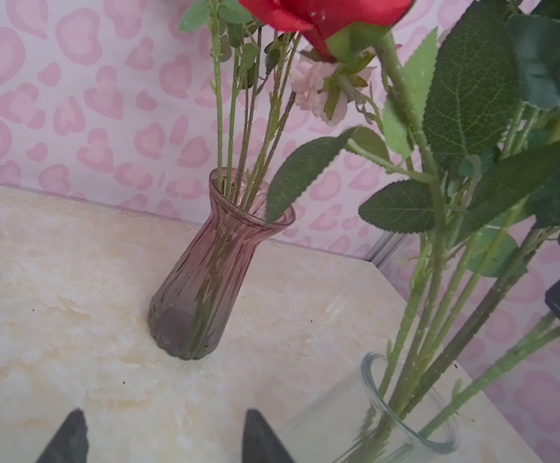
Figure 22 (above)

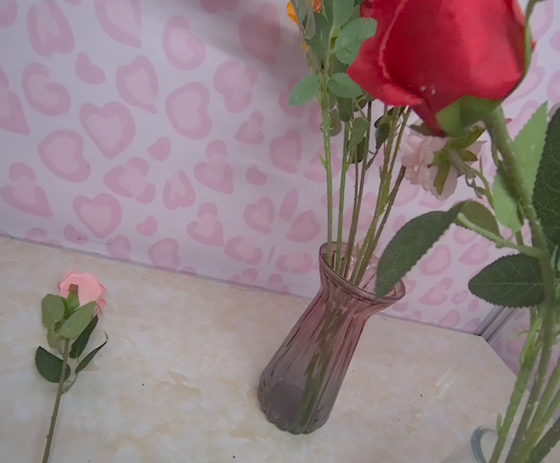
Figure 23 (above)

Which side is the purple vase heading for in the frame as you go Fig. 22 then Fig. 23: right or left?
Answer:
Right.
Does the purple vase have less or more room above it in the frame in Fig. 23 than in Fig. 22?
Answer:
More.
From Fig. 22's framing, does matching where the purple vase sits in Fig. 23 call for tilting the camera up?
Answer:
Yes.
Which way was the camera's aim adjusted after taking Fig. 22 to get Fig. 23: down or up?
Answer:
Up.
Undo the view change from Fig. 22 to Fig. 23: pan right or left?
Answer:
Right.
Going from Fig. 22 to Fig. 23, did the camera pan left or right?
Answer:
Left.
